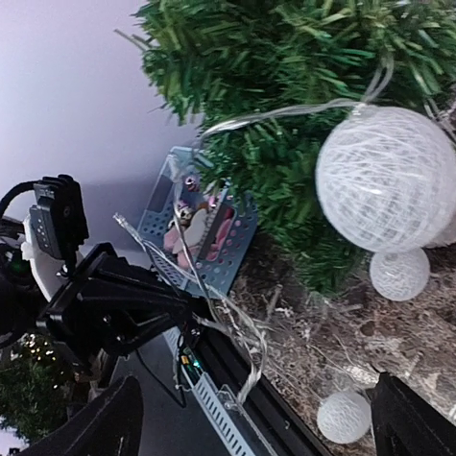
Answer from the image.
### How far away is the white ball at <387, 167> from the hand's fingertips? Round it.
8 centimeters

